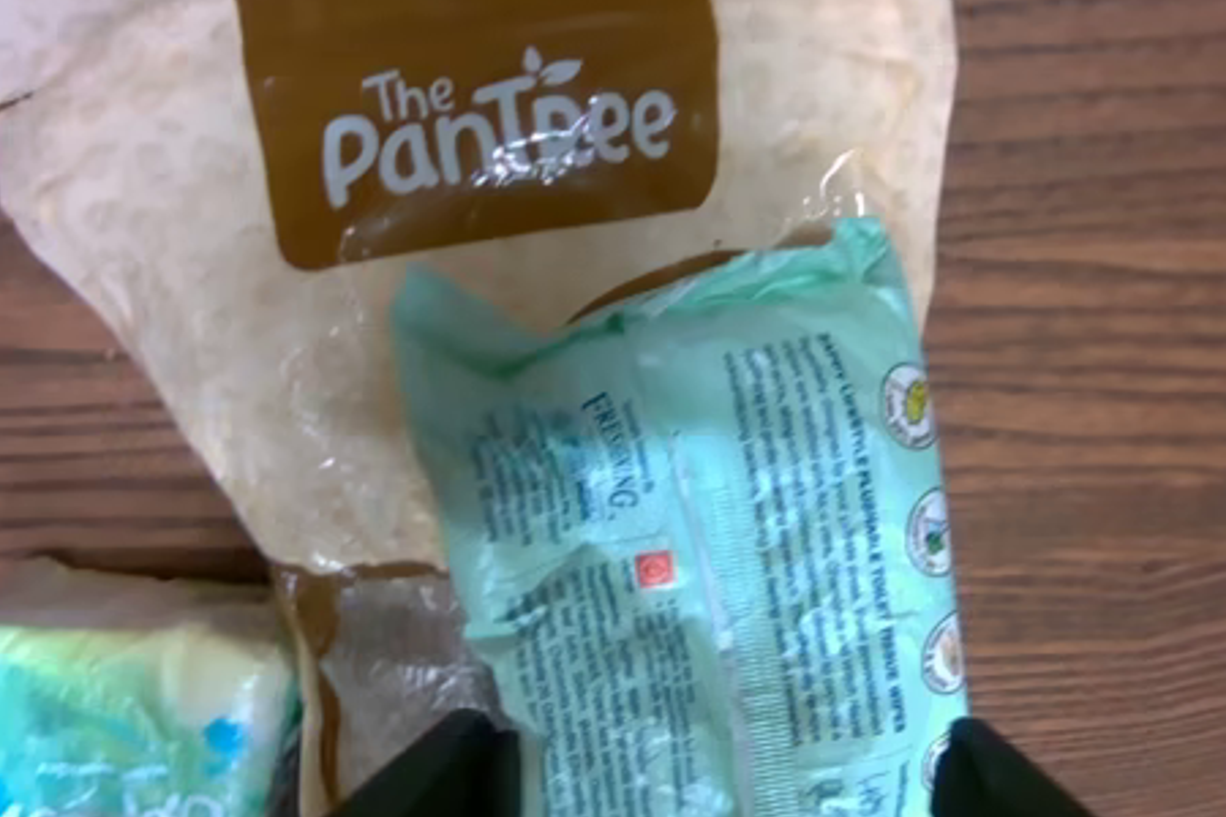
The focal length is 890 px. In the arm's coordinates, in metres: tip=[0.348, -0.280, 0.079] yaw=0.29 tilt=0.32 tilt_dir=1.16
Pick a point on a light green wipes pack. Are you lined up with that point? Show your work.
Light green wipes pack: at (685, 461)
Where the gripper would land: (657, 630)
Error right in the picture ≈ 0.003 m
Error up in the picture ≈ 0.025 m
Picture right, in the arm's axes = (cos(yaw), sin(yaw)) = (cos(0.29), sin(0.29)) = (0.958, 0.286)
Picture up, in the arm's axes = (-sin(yaw), cos(yaw)) = (-0.286, 0.958)
Move = error right × picture right + error up × picture up = 0.003 × (0.958, 0.286) + 0.025 × (-0.286, 0.958) = (-0.004, 0.025) m
Target = tip + move = (0.348, -0.280) + (-0.004, 0.025) = (0.344, -0.255) m
Distance to move = √((-0.004)² + 0.025²) = 0.025 m
Lined up (within 0.02 m)? 0.025 ≥ 0.02, so no
